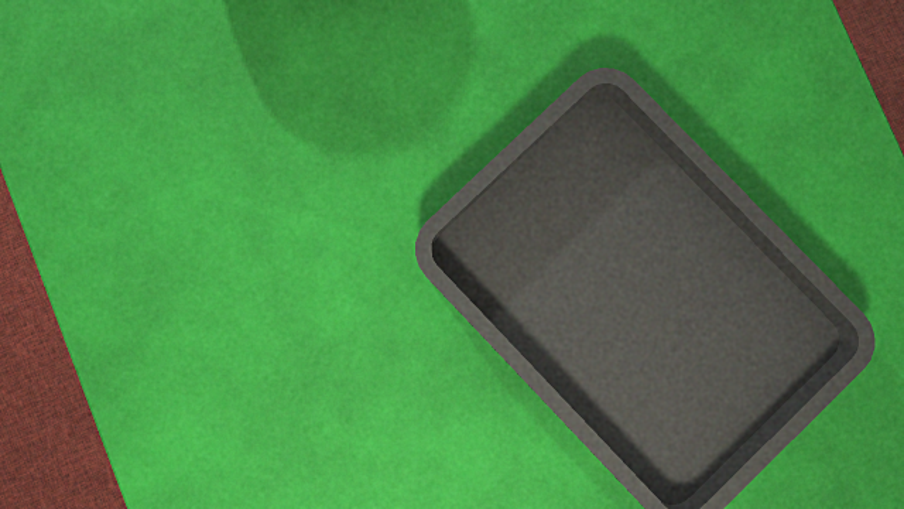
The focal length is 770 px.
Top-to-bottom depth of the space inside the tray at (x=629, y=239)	22 millimetres
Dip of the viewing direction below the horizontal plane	86°
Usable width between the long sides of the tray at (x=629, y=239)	144 millimetres
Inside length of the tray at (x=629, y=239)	207 millimetres
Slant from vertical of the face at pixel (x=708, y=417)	90°
